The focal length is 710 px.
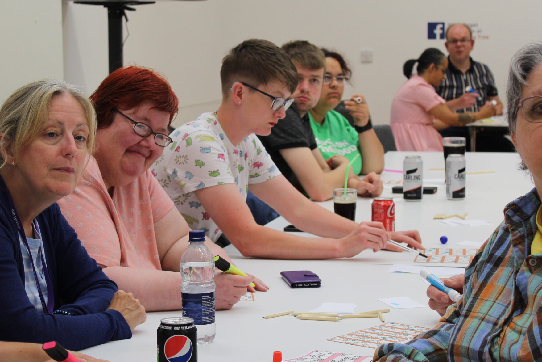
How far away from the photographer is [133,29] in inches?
211

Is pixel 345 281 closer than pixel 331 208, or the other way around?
pixel 345 281

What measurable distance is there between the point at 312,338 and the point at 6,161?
0.76 metres

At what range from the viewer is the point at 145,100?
1.91m

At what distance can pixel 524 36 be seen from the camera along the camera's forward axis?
734 cm

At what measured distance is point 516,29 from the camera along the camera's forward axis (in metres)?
7.39

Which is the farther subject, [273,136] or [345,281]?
[273,136]

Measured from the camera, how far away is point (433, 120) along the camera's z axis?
5894 millimetres

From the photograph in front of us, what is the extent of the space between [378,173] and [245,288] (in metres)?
2.50

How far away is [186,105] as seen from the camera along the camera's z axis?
259 inches

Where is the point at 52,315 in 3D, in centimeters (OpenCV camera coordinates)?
(-44, 27, 142)

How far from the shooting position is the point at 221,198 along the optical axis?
7.54 ft

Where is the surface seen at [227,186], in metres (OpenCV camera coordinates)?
(-0.14, 0.02, 2.30)

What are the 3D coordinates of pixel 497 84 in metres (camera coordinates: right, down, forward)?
(2.23, -0.95, 7.13)

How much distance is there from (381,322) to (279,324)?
0.80 feet

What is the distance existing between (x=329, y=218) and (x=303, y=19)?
5.49 metres

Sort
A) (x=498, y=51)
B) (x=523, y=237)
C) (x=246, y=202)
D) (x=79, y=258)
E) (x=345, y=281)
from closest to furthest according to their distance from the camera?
(x=523, y=237), (x=79, y=258), (x=345, y=281), (x=246, y=202), (x=498, y=51)

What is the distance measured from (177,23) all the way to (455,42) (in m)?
2.54

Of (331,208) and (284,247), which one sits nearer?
(284,247)

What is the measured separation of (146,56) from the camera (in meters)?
5.62

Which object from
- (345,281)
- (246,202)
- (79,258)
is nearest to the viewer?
(79,258)

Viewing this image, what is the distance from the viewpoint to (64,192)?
149 centimetres

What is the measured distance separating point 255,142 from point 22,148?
1.33m
